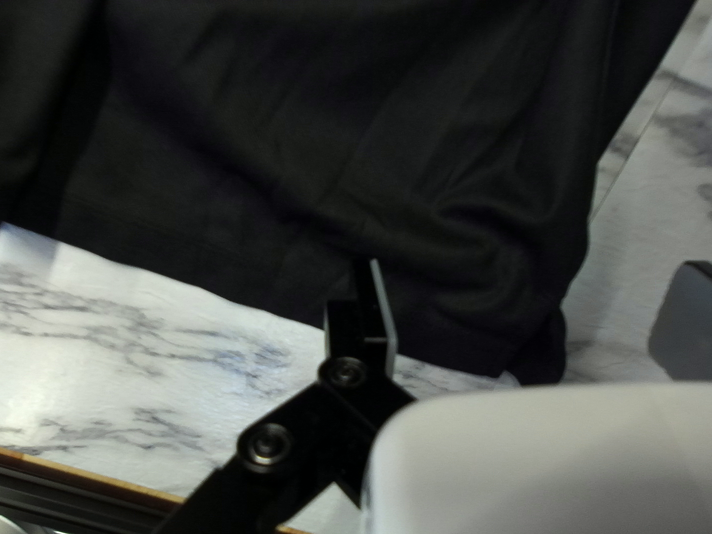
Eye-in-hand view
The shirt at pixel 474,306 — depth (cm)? approximately 24.3 centimetres
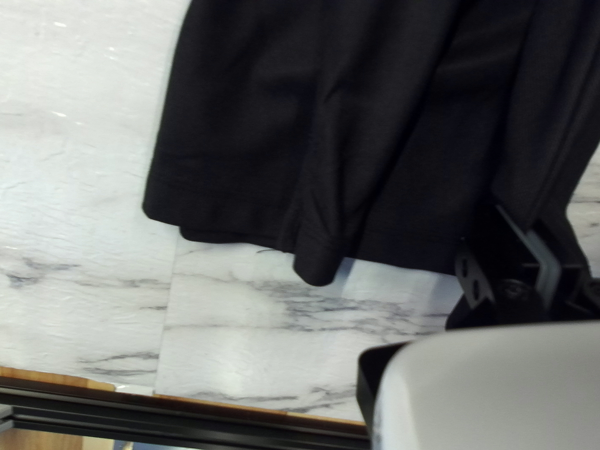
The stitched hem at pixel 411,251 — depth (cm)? approximately 23.7 centimetres
